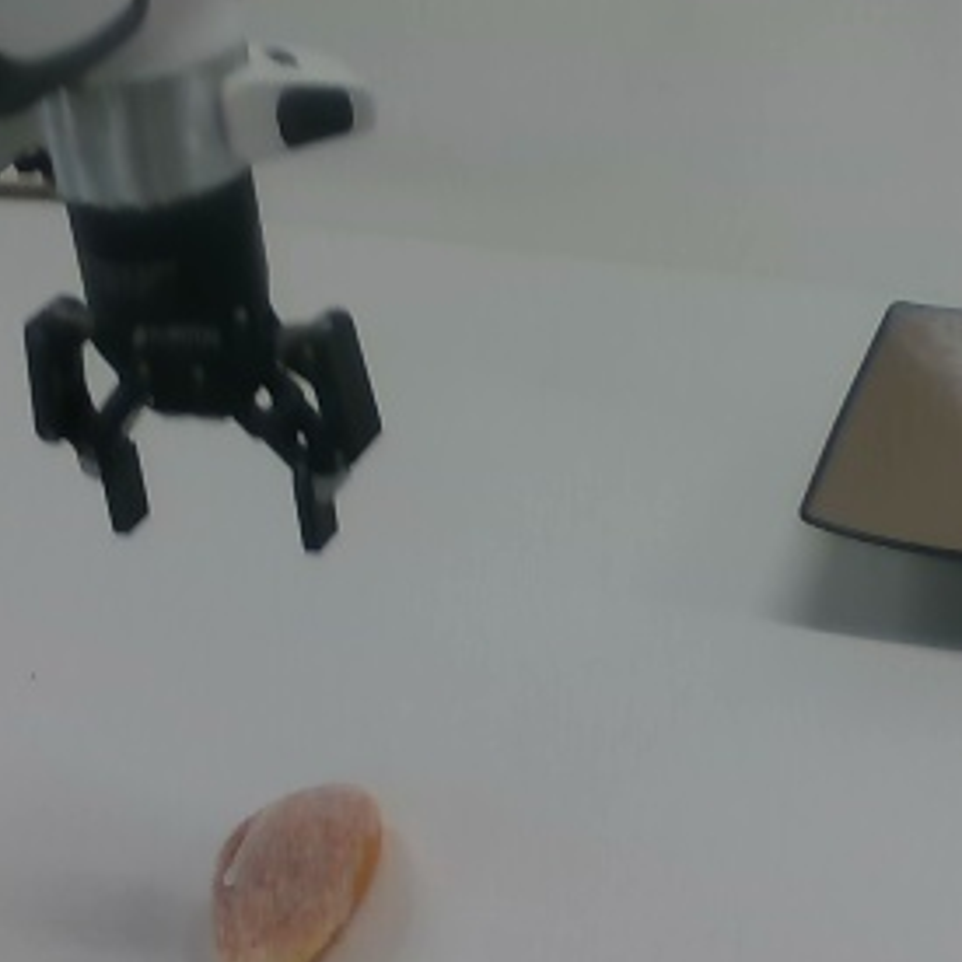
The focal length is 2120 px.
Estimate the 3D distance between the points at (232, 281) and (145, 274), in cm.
3.5
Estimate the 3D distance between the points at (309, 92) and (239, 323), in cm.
9.7
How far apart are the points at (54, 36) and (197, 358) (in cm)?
17.7
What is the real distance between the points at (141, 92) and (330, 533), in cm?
20.8
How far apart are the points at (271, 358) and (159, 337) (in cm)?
4.8
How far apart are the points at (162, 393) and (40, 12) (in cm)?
21.2
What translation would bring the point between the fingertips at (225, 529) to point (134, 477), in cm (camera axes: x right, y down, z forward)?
-4.1, -2.2, 1.0
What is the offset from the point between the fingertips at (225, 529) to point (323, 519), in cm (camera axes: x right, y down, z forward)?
4.5, -0.7, -3.1
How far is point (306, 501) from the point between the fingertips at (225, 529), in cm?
5.5
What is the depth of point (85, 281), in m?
0.840
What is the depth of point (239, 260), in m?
0.836
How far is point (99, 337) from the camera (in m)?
0.875
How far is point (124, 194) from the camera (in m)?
0.800
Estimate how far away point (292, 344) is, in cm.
85.1
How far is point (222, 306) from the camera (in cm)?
83.4
